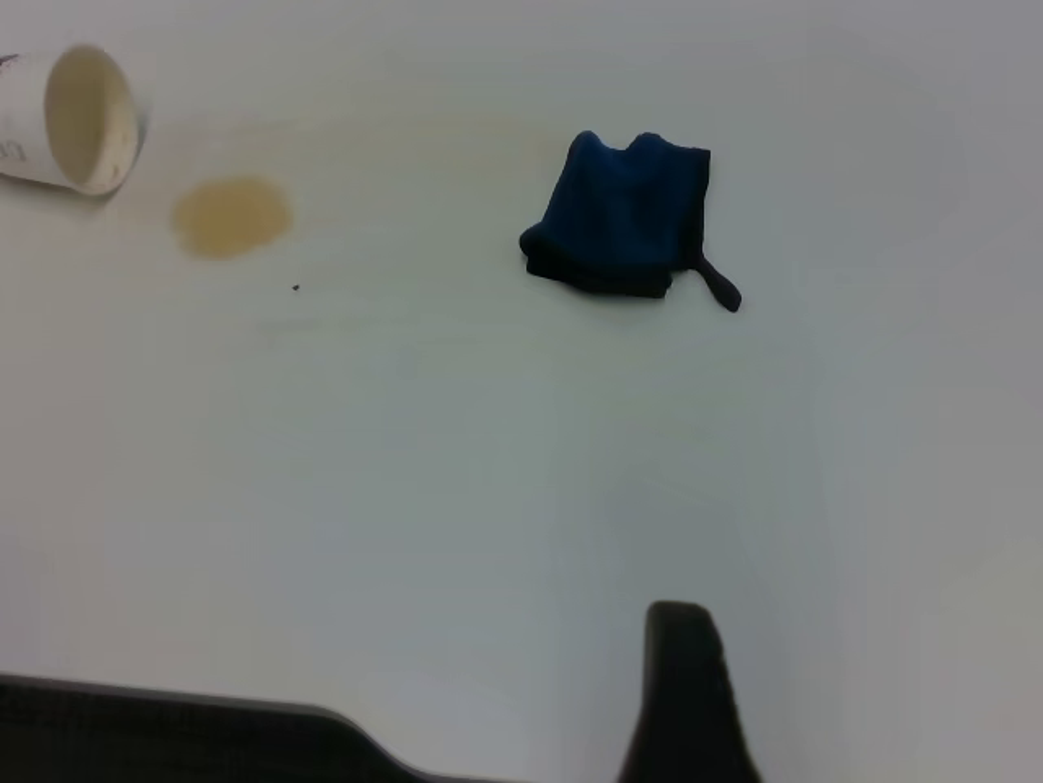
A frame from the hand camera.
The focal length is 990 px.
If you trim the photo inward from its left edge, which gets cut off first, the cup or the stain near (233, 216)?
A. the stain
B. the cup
B. the cup
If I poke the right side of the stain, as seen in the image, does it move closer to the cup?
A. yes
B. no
A. yes
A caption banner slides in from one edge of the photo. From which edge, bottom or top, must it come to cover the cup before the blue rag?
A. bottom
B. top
B. top
